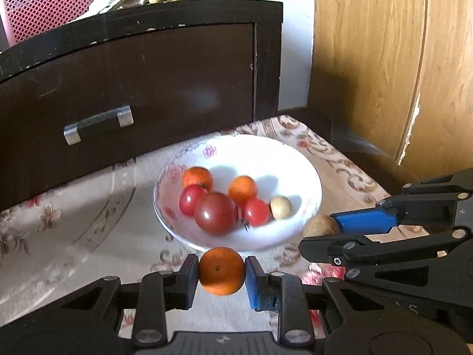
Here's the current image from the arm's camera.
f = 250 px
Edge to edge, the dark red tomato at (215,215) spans 4.2 cm.
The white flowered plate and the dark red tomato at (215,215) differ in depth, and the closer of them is the dark red tomato.
